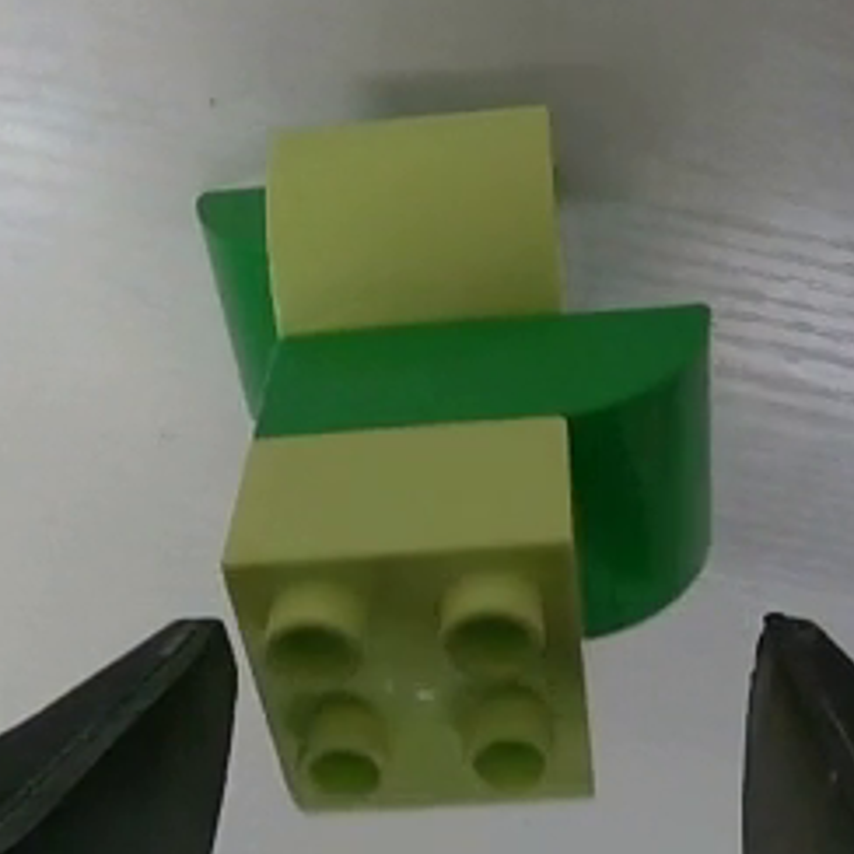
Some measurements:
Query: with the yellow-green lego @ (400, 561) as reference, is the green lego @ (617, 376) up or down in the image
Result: up
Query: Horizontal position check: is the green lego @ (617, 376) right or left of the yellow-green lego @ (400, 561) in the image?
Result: right
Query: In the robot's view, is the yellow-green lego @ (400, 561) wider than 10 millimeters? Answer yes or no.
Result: yes
